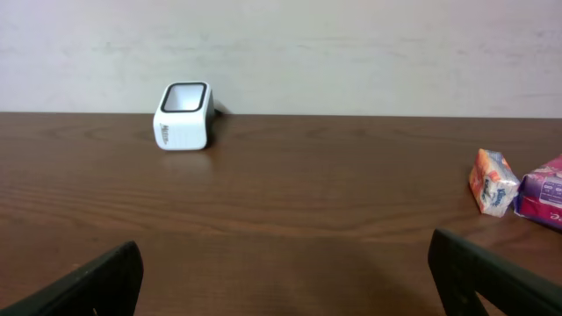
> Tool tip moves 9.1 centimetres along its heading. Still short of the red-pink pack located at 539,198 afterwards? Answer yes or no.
Yes
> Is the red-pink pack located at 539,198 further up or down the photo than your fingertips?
In the photo, the red-pink pack located at 539,198 appears further up.
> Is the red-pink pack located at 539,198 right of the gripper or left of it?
For the red-pink pack located at 539,198, it's right.
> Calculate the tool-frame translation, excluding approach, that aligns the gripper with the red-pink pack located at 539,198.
The gripper should go 28.8 centimetres to the right and 10.1 centimetres down.
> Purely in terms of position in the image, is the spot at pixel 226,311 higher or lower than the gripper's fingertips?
In the image, the spot at pixel 226,311 appears lower than the gripper's fingertips.
